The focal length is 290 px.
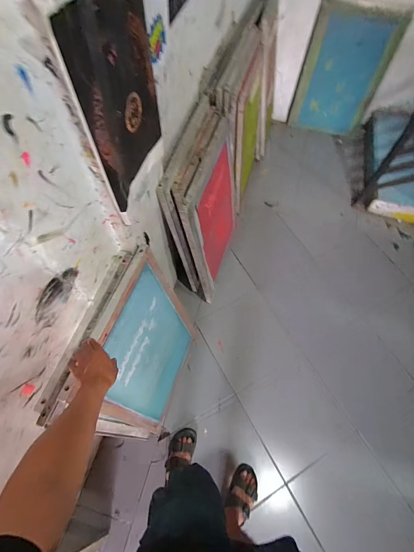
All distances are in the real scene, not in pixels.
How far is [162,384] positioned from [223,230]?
0.80m

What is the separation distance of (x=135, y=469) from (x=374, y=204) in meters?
2.11

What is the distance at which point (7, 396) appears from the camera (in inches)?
23.29

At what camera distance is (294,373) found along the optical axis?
158.1 centimetres

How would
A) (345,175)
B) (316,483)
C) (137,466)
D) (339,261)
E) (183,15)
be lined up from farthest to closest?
(345,175), (339,261), (316,483), (137,466), (183,15)

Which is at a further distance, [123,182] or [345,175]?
[345,175]

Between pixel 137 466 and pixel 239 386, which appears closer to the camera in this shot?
pixel 137 466

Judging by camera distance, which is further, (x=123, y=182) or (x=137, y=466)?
(x=137, y=466)

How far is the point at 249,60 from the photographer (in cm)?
136.1

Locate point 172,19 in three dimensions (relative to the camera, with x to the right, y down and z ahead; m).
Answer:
(-0.100, -0.741, 0.845)

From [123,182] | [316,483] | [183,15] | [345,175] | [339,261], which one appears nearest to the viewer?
[123,182]

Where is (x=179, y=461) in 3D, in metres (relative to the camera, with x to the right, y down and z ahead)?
(-0.117, 0.777, 1.229)

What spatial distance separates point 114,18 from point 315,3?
2.10m

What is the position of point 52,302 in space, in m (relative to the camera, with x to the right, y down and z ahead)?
(-0.338, 0.058, 0.641)

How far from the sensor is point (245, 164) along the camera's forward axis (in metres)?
1.90

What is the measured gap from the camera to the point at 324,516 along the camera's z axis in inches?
54.77

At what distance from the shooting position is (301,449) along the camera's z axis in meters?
1.50

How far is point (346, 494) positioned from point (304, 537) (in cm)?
34.4

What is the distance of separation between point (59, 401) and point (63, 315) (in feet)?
0.66

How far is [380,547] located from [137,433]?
46.49 inches

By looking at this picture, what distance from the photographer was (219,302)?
1.63 m

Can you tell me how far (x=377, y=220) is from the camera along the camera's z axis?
199.4cm

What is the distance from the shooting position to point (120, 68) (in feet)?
1.88
